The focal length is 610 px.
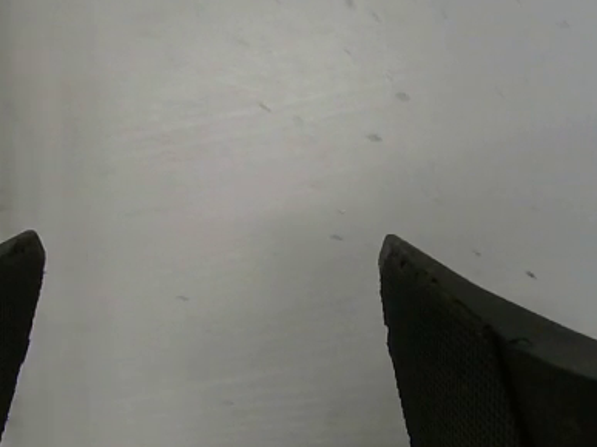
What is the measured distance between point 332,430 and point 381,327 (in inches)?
2.02

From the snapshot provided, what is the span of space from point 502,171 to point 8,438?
26.8 centimetres

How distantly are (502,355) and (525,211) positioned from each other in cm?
19.3

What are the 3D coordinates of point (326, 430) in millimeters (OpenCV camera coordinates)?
(12, 92, 277)

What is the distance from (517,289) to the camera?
0.874ft

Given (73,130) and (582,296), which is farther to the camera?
(73,130)

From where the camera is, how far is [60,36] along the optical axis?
29.0 centimetres

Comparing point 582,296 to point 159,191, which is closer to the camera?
point 582,296

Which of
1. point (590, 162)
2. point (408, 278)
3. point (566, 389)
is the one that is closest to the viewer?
point (566, 389)

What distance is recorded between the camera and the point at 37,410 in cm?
29.5

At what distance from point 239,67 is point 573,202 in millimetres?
156

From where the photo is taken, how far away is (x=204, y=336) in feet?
0.931

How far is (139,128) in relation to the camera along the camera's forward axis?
28.6cm

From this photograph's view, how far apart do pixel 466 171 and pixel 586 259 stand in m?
0.060

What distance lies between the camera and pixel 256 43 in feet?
0.913

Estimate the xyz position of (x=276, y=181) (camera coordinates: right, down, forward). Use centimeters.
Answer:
(-1.0, -2.0, 27.8)

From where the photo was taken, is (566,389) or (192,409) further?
(192,409)

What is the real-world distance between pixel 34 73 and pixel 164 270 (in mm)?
122

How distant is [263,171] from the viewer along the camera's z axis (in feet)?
0.915

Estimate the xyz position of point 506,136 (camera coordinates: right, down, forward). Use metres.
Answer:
(0.088, -0.038, 0.266)

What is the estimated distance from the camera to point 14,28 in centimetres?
29.3

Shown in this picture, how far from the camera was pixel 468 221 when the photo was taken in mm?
268

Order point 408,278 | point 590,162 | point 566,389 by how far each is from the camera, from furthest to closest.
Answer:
1. point 590,162
2. point 408,278
3. point 566,389
